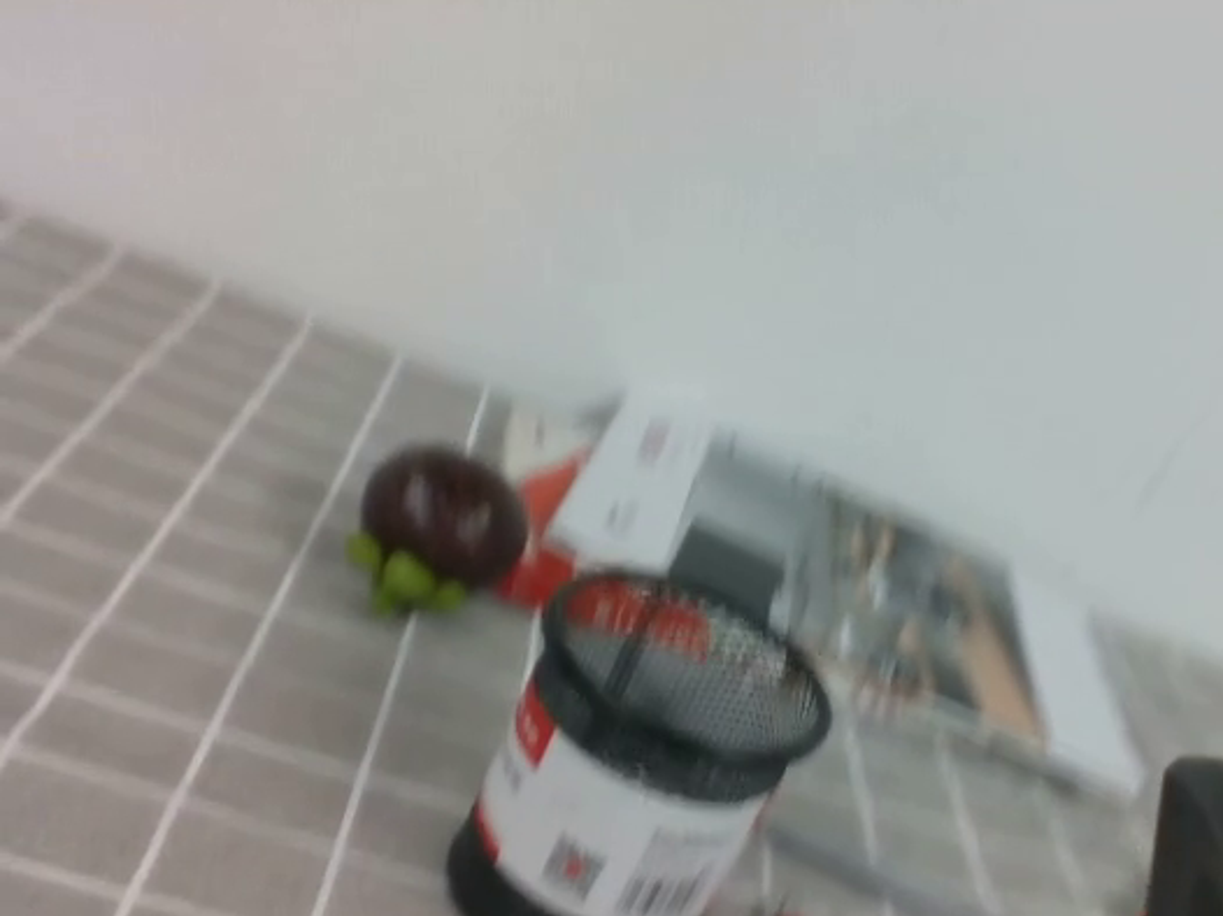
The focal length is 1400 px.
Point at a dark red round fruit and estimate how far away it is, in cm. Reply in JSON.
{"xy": [435, 507], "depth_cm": 52.3}
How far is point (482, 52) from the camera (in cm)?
67.6
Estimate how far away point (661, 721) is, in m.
0.367
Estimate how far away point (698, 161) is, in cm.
70.1
